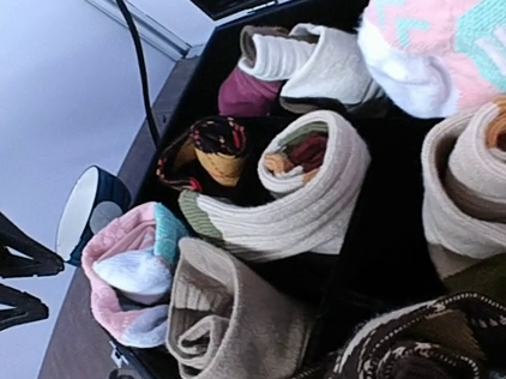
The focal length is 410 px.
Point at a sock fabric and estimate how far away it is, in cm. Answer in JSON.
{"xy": [308, 216], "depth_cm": 15.4}
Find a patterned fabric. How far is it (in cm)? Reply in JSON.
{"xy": [215, 142], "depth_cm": 22.6}
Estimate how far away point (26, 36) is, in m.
0.450
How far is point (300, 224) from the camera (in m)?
0.158
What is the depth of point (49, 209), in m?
0.520
